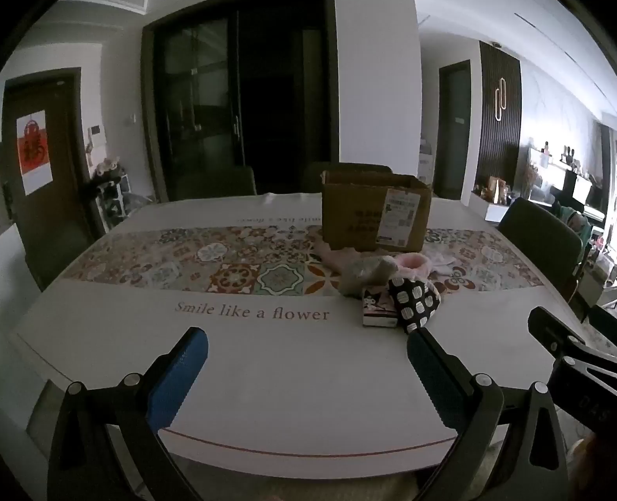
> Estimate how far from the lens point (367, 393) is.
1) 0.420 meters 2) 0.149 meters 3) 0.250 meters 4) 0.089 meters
3) 0.250 meters
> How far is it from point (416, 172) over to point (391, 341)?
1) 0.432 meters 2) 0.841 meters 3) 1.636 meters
3) 1.636 meters
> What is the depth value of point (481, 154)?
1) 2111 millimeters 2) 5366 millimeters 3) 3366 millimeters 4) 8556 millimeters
1) 2111 millimeters
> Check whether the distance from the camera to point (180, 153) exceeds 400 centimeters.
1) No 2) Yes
1) No
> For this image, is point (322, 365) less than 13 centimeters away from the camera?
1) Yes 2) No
2) No
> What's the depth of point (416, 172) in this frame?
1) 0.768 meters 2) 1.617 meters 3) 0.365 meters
2) 1.617 meters
